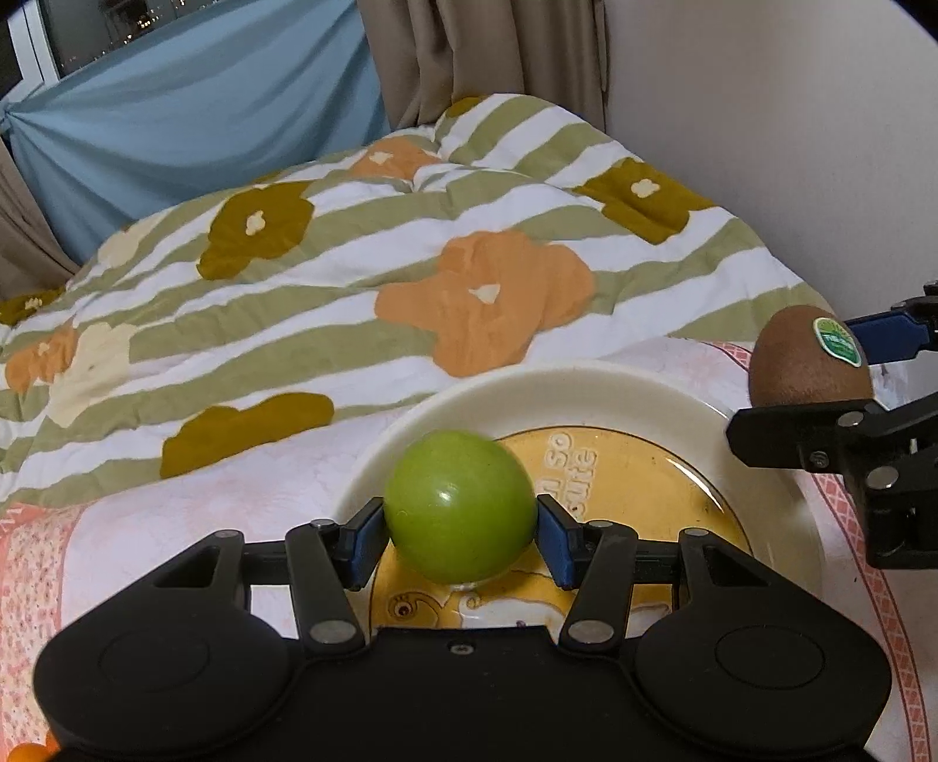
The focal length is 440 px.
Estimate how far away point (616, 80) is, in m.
0.901
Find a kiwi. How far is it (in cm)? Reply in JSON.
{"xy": [812, 364], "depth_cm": 9.8}
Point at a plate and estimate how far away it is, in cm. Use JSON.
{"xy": [587, 381], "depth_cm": 18.9}
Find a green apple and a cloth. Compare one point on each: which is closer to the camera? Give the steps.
Green apple: at (461, 504), depth ≈ 12.6 cm
Cloth: at (176, 516), depth ≈ 20.4 cm
Depths: 12.6 < 20.4
Closer: green apple
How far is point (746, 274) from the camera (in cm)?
46.1
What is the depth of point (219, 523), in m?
0.199
